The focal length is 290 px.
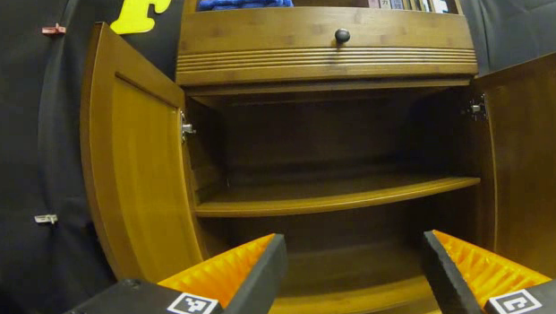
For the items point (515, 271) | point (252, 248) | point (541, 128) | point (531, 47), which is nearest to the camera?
point (515, 271)

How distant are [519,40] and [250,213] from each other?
56.01 inches

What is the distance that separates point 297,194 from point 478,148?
0.391 meters

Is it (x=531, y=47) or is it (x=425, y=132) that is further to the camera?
(x=531, y=47)

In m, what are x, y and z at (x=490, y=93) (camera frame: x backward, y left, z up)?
(-0.413, -0.391, 0.120)

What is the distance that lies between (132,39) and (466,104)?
3.467 ft

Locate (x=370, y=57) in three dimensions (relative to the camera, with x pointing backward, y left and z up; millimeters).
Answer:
(-454, -158, 196)

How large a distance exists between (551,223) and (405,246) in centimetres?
56.6

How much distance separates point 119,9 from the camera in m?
0.840

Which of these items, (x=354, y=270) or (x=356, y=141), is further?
(x=356, y=141)

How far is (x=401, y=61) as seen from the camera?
1.483 ft

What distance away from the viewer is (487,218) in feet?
1.526

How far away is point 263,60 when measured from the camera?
458 millimetres

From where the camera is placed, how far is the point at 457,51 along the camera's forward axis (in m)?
0.447

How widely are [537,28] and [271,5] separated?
1.265 meters

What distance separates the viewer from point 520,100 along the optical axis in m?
0.345

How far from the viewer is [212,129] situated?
2.357 feet

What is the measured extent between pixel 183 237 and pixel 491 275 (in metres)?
0.414

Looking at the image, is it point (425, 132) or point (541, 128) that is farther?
point (425, 132)

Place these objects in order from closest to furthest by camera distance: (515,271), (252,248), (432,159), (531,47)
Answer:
1. (515,271)
2. (252,248)
3. (432,159)
4. (531,47)

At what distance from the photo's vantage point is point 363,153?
0.850 metres

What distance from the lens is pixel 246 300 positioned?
9.9 centimetres

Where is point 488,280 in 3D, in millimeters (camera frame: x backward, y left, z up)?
(-80, -74, -60)
